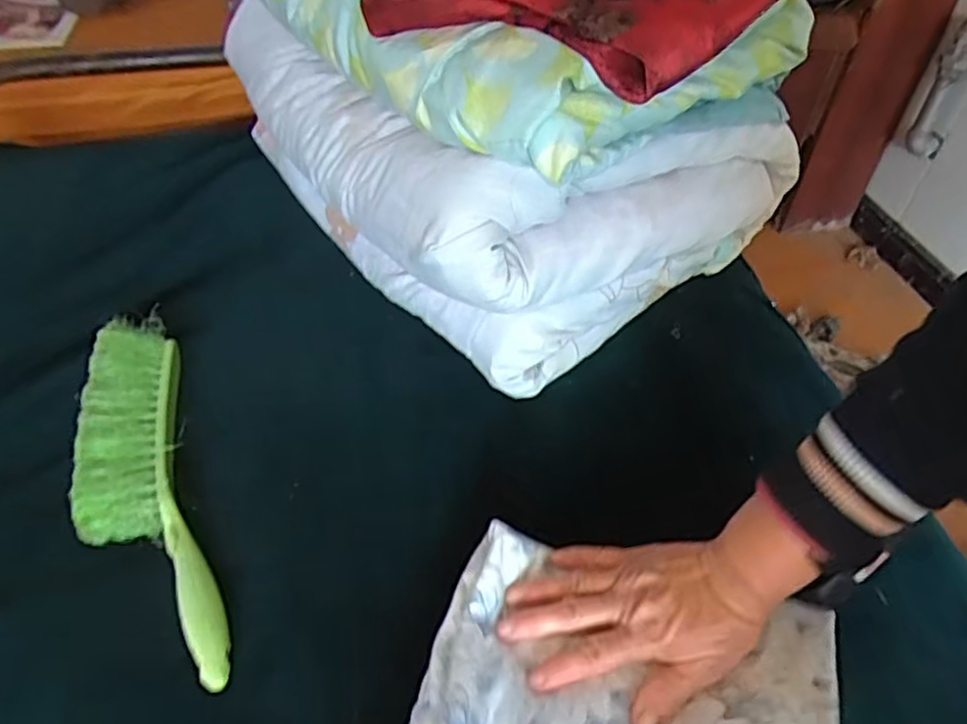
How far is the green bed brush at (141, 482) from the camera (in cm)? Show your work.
Edges: (148, 318), (214, 693)
Real size across the view ≈ 28.1 cm
Apparent size = sqrt((214 - 148)^2 + (693 - 318)^2) = 381 px
Focal length ≈ 690 px
Depth = focal length * real size / apparent size = 690 * 28.1 / 381 = 50.9 cm
